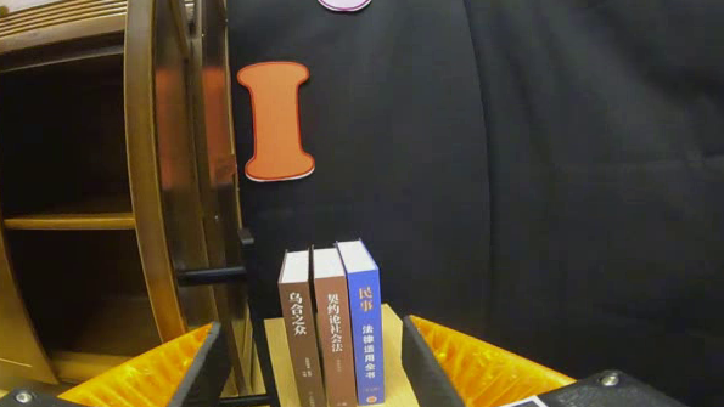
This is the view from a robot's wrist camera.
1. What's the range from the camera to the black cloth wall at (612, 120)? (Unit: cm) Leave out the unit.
68.5
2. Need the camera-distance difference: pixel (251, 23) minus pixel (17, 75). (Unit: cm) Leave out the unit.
51.8
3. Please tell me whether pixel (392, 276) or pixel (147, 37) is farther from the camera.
pixel (392, 276)
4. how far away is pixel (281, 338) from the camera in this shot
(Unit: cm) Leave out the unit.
80.7
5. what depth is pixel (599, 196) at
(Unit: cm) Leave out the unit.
75.3
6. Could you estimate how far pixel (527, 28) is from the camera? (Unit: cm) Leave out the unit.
82.8
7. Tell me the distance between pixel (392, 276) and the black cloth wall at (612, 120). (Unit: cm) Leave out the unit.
70.5
